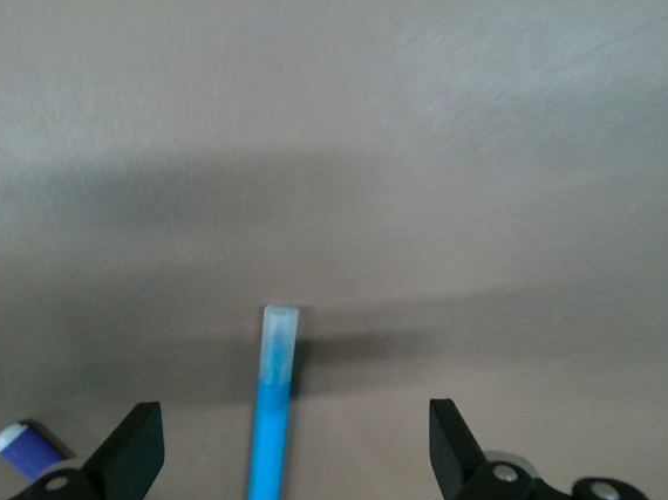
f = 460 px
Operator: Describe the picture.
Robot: A bright blue marker-like object and part of a purple-blue cylinder with a white end lie on a plain grey surface, with two black gripper fingers at the bottom edge.
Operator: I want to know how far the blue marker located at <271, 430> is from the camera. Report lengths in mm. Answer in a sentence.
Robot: The depth is 217 millimetres.
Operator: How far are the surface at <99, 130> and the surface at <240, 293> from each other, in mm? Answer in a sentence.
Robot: I'd say 94 millimetres.
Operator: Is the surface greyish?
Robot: Yes, it's greyish.
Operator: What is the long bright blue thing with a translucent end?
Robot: It looks like a marker or pen.
